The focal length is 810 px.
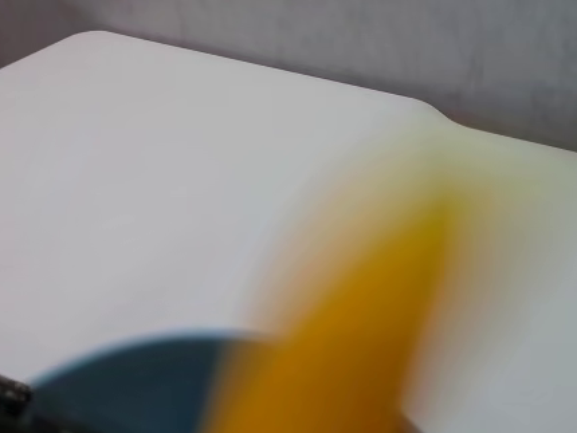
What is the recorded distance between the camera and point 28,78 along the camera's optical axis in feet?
2.476

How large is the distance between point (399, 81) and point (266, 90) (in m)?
0.110

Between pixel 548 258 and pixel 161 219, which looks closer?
pixel 548 258

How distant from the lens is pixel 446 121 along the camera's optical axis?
1.974 feet

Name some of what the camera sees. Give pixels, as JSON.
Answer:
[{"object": "bowl", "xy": [132, 401]}, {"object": "banana", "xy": [340, 396]}]

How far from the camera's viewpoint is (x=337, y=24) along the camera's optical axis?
2.183ft

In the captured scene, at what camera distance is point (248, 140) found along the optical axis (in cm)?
60.9

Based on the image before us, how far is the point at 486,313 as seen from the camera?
1.401 ft

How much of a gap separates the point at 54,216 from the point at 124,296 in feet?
0.367

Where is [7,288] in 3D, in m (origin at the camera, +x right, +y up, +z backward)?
(-0.167, -0.043, -0.486)

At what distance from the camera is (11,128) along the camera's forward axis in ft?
2.196

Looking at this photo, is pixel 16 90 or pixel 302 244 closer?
pixel 302 244

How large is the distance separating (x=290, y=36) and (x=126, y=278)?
0.311 meters

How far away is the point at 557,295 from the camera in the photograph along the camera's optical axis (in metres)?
0.434

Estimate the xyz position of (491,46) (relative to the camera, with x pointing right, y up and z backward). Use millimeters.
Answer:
(147, 123, -587)

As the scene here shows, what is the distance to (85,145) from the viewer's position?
0.630 m

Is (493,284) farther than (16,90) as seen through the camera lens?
No

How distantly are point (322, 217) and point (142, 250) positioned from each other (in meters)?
0.114
